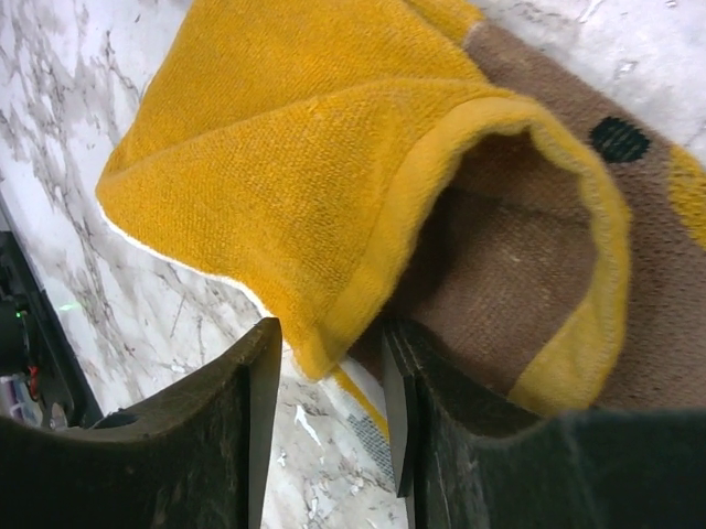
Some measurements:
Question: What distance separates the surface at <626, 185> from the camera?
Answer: 102 mm.

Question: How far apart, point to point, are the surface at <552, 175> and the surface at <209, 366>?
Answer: 85 mm.

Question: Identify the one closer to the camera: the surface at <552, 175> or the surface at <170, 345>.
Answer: The surface at <552, 175>.

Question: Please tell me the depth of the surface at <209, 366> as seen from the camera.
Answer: 102 mm.

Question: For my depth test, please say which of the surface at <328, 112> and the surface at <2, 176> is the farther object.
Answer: The surface at <2, 176>.

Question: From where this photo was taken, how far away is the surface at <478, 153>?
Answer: 113 mm.

